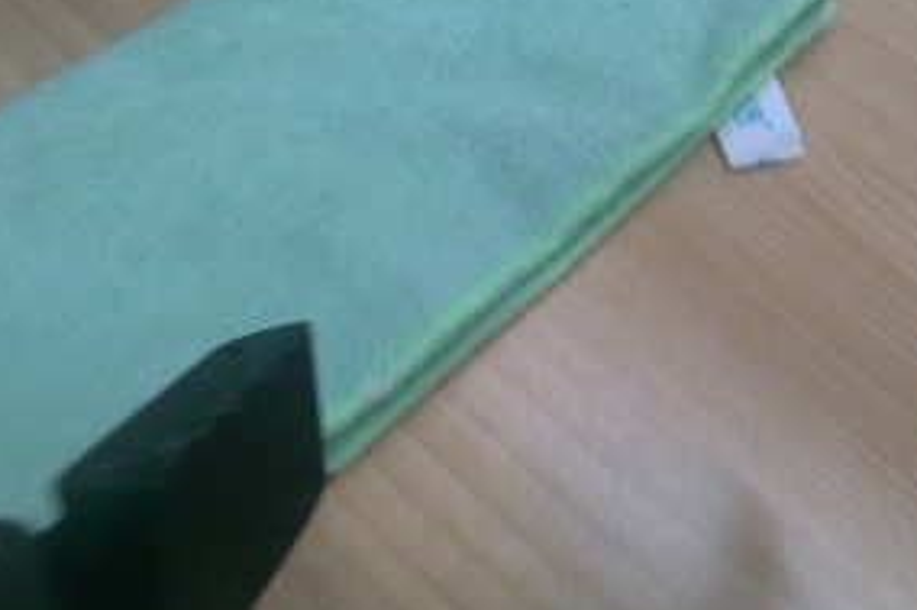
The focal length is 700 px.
Q1. Quick check: is the white tag more than 5 cm wide? Format: JSON
A1. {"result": false}

Q2. one word, left or right: which side of the cloth at (x=282, y=169) is the white tag on in the picture? Format: JSON
A2. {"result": "right"}

